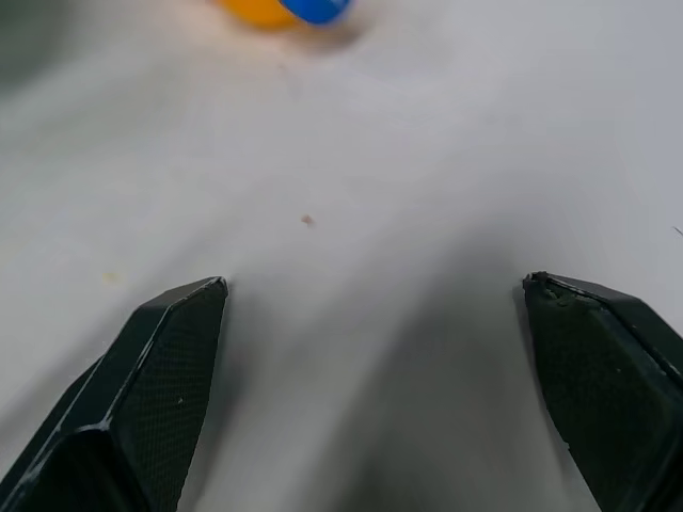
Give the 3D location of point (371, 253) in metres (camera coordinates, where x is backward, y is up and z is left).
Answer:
(-0.108, 0.001, -0.009)

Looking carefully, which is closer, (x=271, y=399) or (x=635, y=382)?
(x=635, y=382)

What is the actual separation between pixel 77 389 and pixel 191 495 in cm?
3.5

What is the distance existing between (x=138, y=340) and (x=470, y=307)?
0.235 feet

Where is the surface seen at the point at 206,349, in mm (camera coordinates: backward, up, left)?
(-88, -20, 27)

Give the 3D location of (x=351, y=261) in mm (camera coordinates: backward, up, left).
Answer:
(-106, -2, -4)

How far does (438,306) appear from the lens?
10.0 centimetres

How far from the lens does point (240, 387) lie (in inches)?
3.59

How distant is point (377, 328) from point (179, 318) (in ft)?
0.145

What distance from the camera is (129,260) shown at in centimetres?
10.6

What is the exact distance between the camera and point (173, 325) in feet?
0.234

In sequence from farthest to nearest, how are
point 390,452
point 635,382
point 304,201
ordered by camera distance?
1. point 304,201
2. point 390,452
3. point 635,382

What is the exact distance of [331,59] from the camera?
14.8cm

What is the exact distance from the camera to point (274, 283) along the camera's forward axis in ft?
0.340

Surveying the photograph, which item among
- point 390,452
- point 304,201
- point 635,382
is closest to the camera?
point 635,382

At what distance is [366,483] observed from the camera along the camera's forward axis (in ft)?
0.267

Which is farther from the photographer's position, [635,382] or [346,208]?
[346,208]

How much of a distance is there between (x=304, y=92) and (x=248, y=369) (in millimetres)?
93

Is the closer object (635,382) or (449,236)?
(635,382)

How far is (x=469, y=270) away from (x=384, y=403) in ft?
0.128

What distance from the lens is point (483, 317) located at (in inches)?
3.88

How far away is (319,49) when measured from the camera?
0.152 meters
